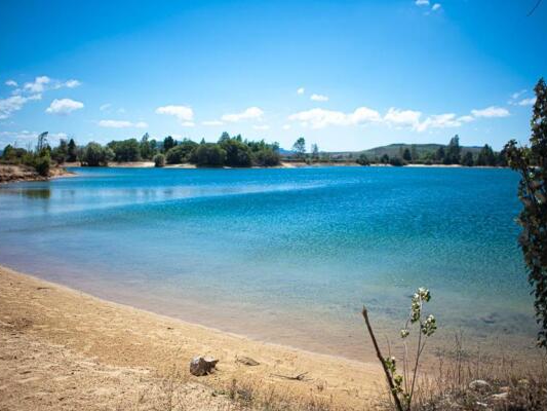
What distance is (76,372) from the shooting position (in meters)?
6.73

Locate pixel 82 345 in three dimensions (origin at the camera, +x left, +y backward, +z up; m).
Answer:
(4.27, -8.33, -3.14)

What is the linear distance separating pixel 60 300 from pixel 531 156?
43.3ft

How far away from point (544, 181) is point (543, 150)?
45cm

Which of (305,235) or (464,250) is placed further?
(305,235)

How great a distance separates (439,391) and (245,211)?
112ft

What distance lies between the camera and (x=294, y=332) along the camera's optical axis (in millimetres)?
11224

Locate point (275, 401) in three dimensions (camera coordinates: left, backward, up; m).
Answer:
(-0.04, -6.17, -3.28)

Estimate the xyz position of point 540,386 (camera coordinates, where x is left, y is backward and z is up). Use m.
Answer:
(-4.08, -5.56, -2.77)

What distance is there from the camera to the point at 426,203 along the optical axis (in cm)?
4755

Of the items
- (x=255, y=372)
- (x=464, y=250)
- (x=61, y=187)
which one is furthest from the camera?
(x=61, y=187)

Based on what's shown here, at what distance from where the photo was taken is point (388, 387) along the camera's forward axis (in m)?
7.40

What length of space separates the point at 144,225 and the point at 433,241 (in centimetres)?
2232

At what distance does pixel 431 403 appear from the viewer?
18.4 ft

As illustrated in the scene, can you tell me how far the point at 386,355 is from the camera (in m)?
9.67

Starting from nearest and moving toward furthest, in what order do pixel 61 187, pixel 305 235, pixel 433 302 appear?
pixel 433 302 < pixel 305 235 < pixel 61 187

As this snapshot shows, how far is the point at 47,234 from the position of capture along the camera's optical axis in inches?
1017

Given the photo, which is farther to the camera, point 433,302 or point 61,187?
point 61,187

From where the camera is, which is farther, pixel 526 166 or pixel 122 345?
pixel 122 345

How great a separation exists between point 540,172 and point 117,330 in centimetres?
982

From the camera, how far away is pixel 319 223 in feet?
105

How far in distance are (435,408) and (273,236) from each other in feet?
68.6

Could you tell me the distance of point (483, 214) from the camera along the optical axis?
3724 cm
